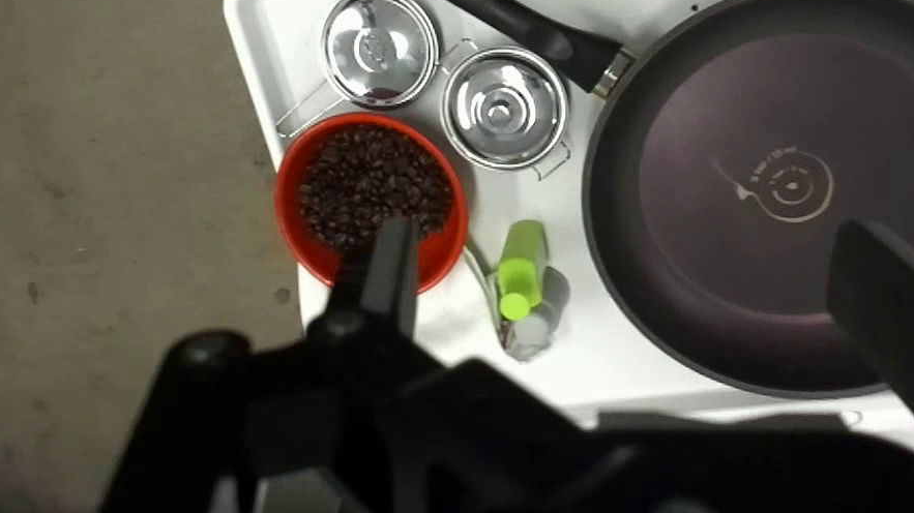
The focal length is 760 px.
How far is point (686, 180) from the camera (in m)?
0.61
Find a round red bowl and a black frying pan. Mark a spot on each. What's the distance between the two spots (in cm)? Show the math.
Round red bowl: at (441, 244), depth ≈ 64.4 cm
Black frying pan: at (828, 104), depth ≈ 57.0 cm
Gap across the image ≈ 31.5 cm
Depth gap = 64.4 − 57.0 = 7.4 cm
Straight-line distance = √(gap across the image² + depth gap²) = √(31.5² + 7.4²) = 32.4 cm
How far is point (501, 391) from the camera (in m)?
0.09
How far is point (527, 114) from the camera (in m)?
0.58
